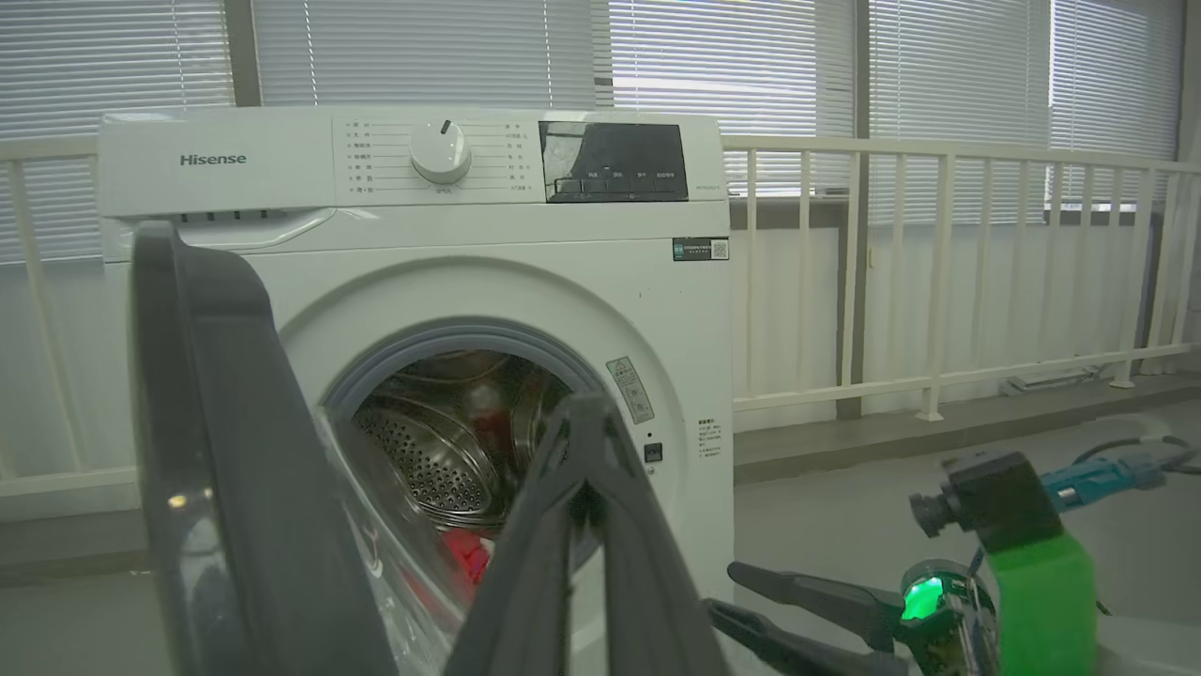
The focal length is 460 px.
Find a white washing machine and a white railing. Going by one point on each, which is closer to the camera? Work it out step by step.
White washing machine: at (490, 245), depth ≈ 45.1 cm
White railing: at (769, 400), depth ≈ 167.7 cm
Depths: 45.1 < 167.7
Closer to the camera: white washing machine
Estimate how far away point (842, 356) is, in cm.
176.2
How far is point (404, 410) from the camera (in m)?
0.84
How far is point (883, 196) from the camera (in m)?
1.66
